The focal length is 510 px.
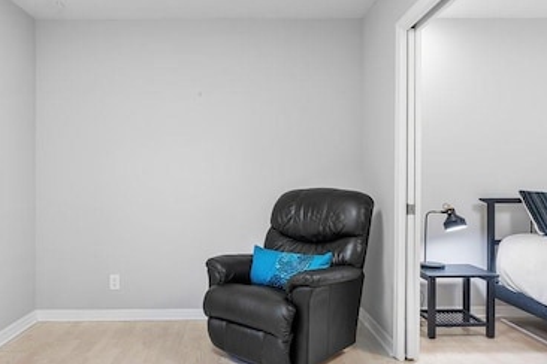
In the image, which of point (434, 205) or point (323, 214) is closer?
point (323, 214)

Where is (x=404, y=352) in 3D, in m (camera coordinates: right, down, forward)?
(0.84, 1.11, 3.35)

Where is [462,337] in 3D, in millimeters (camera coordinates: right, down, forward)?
(1398, 1165, 3880)

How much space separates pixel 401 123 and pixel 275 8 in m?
1.42

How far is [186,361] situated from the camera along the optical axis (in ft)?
10.5

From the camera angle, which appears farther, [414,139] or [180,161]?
[180,161]

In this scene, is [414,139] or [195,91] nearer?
[414,139]

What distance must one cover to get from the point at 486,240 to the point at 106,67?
354 centimetres

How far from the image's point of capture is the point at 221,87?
4.21 m

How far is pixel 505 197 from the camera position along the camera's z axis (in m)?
4.51

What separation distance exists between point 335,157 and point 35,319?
2834 millimetres

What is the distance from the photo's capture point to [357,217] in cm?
349

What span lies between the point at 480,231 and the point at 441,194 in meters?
0.47

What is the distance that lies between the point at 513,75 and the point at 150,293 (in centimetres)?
362

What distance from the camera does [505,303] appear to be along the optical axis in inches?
174

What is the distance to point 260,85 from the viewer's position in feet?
13.9

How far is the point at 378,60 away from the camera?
3834mm

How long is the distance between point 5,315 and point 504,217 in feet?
13.4

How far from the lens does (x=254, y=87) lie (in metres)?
4.23

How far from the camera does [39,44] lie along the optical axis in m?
4.10

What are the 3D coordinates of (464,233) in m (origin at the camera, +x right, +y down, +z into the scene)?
(1.63, 0.44, 4.49)
